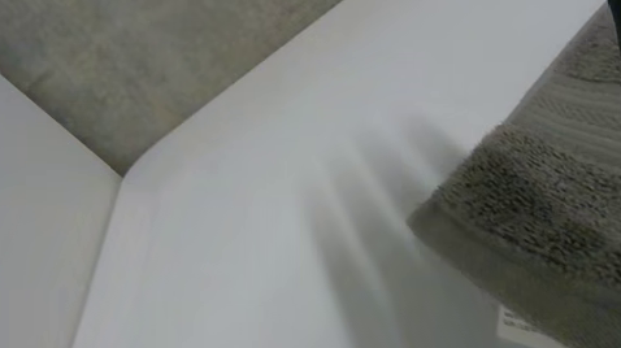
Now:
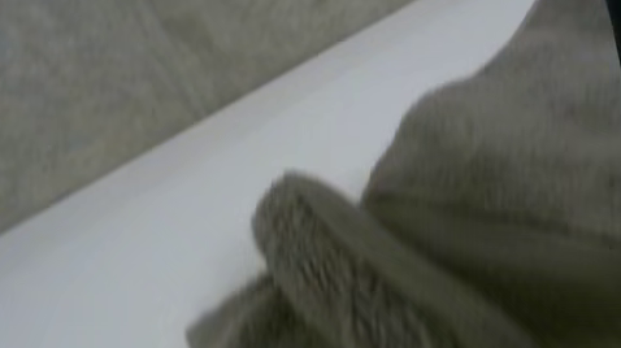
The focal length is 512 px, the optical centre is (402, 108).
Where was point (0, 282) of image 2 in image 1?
[366, 29]
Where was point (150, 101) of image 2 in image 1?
out of view
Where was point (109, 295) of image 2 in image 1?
[485, 16]
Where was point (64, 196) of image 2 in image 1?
out of view
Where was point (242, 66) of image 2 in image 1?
out of view
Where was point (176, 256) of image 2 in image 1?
out of view
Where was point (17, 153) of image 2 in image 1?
out of view
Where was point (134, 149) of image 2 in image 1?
out of view
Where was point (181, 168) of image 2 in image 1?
out of view
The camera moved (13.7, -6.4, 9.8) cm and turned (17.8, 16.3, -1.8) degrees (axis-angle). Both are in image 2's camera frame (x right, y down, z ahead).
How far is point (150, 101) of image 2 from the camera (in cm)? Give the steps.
Same point in image 1: out of view, so can't triangulate
Depth ~ 58.7 cm
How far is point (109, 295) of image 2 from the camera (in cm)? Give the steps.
Same point in image 1: (485, 16)
Lens distortion: small
Corrected for the turn = (485, 16) rotated by (-17.8, -16.3, 1.8) degrees = (337, 178)
Parallax in x = 337 - 109 = 228 px
Pixels from centre = 337 - 402 = -65 px
Depth = (focal length * move right - pixels from centre * move ahead) / parallax = (512 * 13.7 - (-65) * 9.8) / 228 = (7014.4 - (-637)) / 228 = 7651.4 / 228 = 33.6 cm
